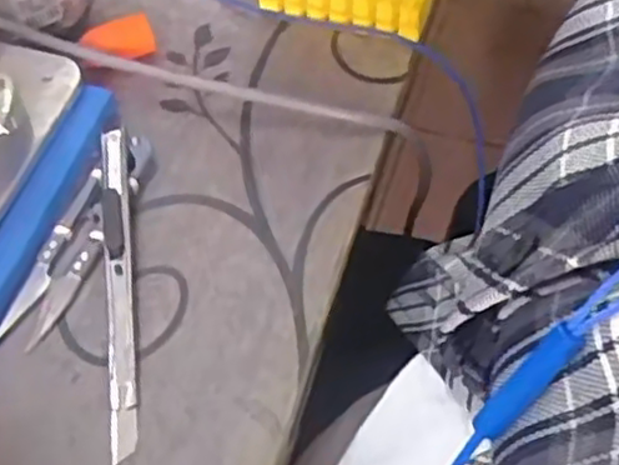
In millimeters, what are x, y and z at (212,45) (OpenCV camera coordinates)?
(-47, -90, 389)

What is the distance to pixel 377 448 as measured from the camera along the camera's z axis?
30.4cm

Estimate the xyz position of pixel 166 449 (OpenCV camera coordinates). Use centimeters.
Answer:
(-5.0, 7.6, 28.1)

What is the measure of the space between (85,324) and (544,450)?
197 mm

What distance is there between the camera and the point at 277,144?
1.173 feet

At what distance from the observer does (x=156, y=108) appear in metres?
0.369

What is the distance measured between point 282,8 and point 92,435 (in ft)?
0.727

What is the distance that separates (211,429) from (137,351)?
4.2 centimetres

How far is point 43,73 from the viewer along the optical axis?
0.352 metres

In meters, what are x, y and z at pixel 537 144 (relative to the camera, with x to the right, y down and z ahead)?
(0.060, -0.023, 0.217)

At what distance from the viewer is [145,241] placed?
0.329 m

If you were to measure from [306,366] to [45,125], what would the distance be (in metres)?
0.150

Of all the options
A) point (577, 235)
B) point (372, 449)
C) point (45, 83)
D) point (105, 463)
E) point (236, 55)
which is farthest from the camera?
point (236, 55)

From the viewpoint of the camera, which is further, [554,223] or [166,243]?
[166,243]

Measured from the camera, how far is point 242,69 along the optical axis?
0.382 meters

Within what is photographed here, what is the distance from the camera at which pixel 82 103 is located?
347mm

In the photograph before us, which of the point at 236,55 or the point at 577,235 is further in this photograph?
the point at 236,55

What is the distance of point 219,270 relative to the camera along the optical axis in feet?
1.052

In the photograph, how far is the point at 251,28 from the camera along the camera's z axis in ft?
1.296

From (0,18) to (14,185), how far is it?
0.090 metres

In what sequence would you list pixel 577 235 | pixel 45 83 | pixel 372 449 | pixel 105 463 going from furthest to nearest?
pixel 45 83
pixel 372 449
pixel 105 463
pixel 577 235

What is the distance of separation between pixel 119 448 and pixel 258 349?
0.062 metres

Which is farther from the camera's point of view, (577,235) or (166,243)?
(166,243)
